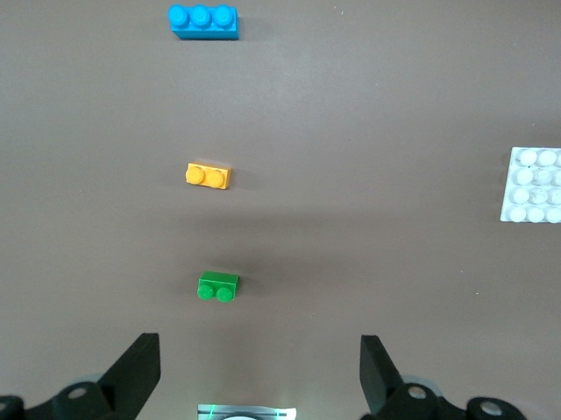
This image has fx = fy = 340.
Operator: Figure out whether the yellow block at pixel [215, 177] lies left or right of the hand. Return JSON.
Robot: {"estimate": "left"}
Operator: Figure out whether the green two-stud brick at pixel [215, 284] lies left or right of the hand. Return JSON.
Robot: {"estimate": "left"}
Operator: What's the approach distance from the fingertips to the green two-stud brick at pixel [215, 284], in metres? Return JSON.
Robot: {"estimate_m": 0.404}
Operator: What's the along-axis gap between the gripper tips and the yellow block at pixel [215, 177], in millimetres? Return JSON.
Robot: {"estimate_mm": 377}
